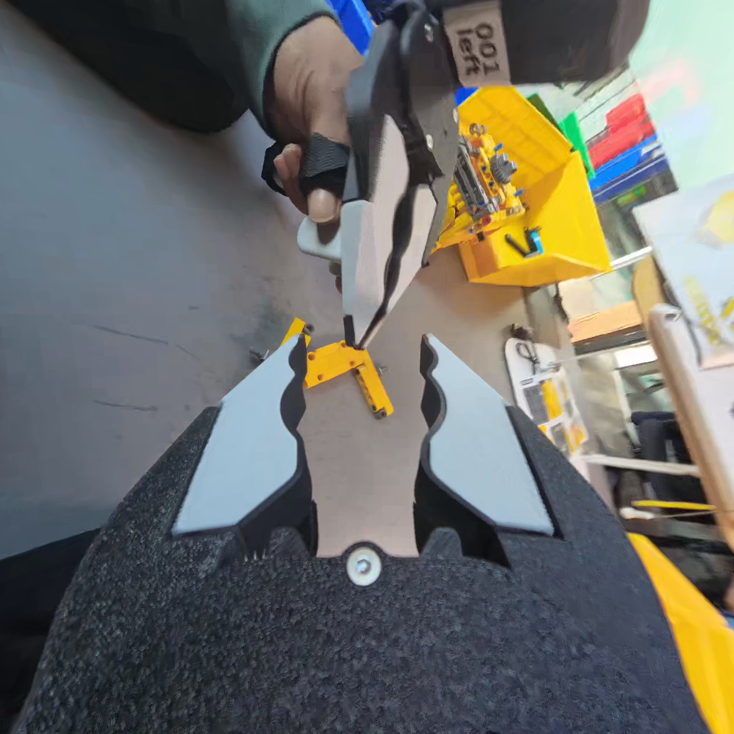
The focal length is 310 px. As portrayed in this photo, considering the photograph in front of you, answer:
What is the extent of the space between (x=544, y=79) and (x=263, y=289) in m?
0.19

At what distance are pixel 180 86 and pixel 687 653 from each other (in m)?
0.75

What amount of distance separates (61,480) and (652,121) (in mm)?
5461

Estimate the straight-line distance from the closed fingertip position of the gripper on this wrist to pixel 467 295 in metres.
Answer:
0.29

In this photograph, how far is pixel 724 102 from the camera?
3.00 meters

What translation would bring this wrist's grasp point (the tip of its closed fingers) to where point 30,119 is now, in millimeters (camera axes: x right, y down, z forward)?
(-175, -114, 7)

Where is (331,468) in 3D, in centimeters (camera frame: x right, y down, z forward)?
(-2.5, 7.2, 21.8)

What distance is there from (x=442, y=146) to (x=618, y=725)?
214 mm

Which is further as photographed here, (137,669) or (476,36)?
(476,36)

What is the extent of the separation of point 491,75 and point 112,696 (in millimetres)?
247

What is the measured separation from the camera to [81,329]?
153mm

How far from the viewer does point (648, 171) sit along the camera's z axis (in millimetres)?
3555

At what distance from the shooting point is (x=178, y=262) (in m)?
0.19

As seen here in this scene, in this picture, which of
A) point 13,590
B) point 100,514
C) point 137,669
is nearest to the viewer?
point 137,669

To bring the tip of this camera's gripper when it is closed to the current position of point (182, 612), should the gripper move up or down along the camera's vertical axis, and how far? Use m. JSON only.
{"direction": "down", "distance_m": 0.051}

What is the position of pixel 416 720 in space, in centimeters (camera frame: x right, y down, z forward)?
(0.6, 4.3, 3.7)

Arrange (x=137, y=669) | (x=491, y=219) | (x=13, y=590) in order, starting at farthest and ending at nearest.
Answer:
(x=491, y=219) > (x=13, y=590) > (x=137, y=669)

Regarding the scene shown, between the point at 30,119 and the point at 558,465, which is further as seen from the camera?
the point at 30,119

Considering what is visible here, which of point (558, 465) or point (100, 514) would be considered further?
point (100, 514)

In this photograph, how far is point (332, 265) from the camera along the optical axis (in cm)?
19.5

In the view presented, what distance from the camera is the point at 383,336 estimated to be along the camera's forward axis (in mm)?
284

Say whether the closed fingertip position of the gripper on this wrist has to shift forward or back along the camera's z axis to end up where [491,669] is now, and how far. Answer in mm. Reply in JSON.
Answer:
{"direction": "back", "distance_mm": 112}

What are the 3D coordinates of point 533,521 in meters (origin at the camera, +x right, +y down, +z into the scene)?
(0.034, 0.031, 0.062)

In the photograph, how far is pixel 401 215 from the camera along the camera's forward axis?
167 millimetres

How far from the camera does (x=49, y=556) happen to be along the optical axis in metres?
0.12

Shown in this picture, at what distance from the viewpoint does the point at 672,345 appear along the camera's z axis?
11.65 inches

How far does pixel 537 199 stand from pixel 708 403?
1.446 feet
